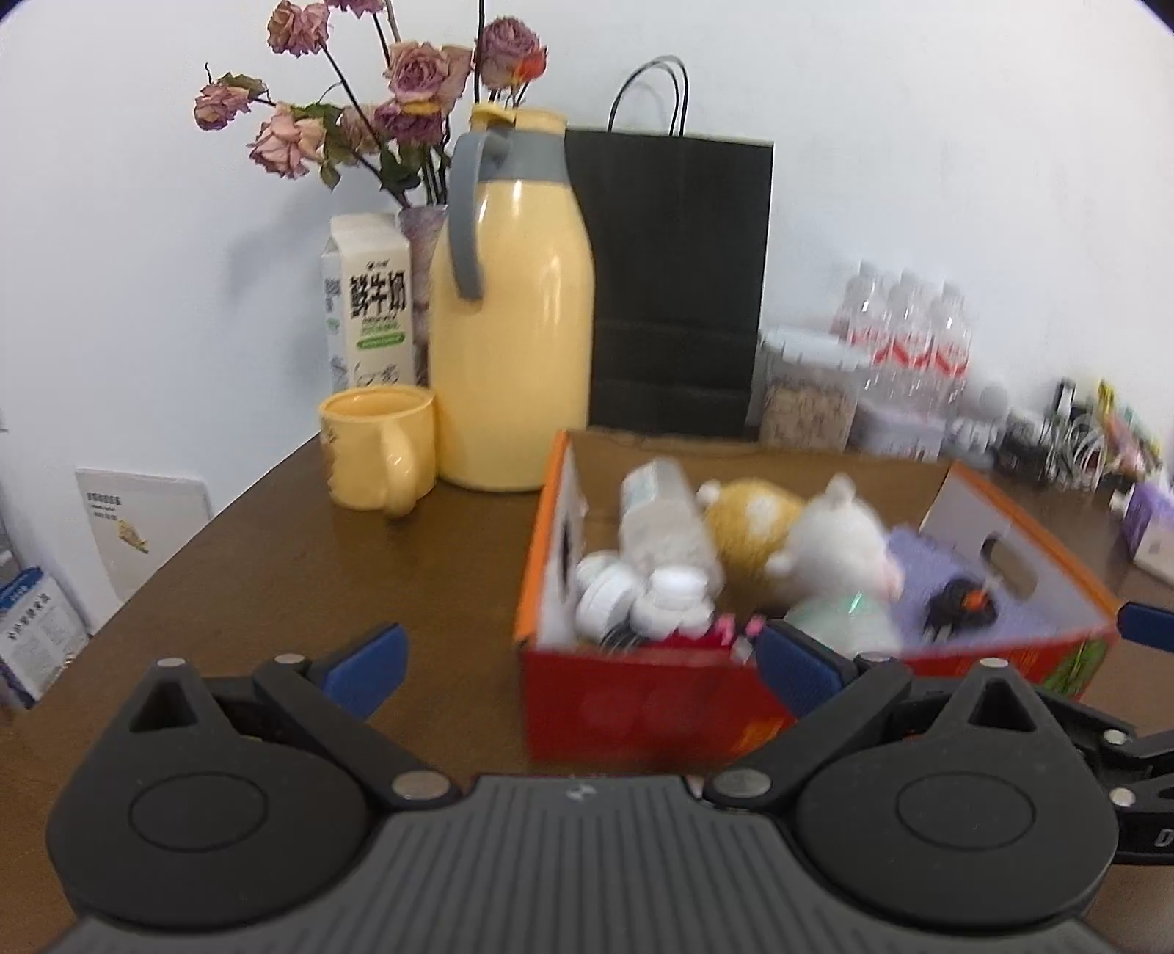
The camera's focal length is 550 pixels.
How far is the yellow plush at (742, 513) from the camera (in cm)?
32.5
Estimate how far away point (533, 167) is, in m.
0.369
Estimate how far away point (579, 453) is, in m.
0.387
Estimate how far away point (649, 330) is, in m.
0.531
